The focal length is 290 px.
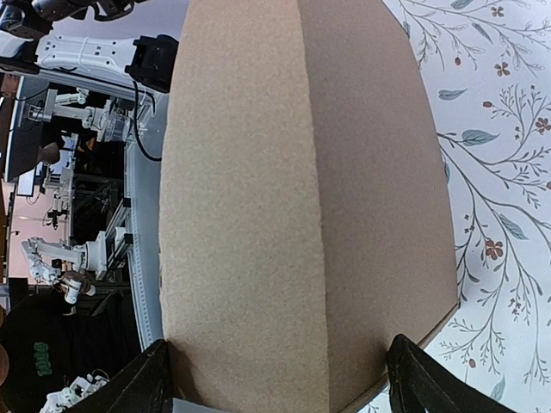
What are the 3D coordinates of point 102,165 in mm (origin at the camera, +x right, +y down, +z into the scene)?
(-2286, -512, 3361)

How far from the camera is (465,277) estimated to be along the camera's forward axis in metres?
0.19

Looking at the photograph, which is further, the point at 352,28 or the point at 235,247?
the point at 352,28

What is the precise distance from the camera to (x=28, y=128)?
663 millimetres

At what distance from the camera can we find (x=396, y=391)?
0.08m

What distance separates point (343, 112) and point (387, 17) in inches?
6.60

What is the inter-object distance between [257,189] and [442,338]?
8.36 inches

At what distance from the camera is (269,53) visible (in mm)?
89

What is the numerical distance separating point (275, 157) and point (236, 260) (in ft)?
0.10

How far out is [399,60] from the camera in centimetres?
17.4

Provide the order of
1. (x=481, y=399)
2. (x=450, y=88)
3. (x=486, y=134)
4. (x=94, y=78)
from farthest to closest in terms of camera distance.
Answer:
(x=94, y=78) > (x=450, y=88) > (x=486, y=134) > (x=481, y=399)

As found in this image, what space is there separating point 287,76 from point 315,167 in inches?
1.24

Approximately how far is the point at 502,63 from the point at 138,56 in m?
0.47

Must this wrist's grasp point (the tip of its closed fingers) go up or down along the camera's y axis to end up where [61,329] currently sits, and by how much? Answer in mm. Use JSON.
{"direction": "down", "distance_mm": 379}

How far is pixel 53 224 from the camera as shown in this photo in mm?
2869

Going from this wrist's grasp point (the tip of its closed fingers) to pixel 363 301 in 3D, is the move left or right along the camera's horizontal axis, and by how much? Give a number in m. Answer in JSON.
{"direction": "right", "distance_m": 0.025}

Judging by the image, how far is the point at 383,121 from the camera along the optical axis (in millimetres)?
120

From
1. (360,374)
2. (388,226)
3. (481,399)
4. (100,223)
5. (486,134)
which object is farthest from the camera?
(100,223)

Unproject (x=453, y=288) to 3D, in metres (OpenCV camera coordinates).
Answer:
(0.126, 0.060, 0.179)

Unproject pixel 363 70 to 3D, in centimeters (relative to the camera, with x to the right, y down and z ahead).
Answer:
(3.8, -5.9, 11.7)

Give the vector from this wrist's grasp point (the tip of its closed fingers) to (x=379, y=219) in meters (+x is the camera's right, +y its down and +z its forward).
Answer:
(0.035, -0.047, 0.005)

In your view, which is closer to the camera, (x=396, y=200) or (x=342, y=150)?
(x=342, y=150)

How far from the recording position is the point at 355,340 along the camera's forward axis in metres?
0.08

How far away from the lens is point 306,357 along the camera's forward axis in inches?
2.70

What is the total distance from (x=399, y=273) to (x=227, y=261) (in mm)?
66

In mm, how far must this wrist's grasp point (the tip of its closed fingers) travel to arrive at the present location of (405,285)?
57

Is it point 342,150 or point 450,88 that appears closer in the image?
point 342,150
